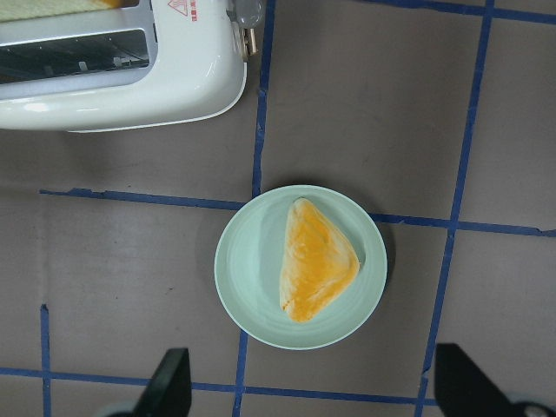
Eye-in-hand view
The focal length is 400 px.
[request] the depth at the spot at 290,56 (cm)?
[reply] 44.3 cm
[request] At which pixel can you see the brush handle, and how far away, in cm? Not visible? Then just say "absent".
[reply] absent
[request] Checking: how far is the pale green plate seen at 251,295 from my camera right now (cm)? Not visible? Then just say "absent".
[reply] 48.8 cm
[request] Distance of the spot at 394,324 from camera < 110 cm? Answer yes or no.
[reply] yes
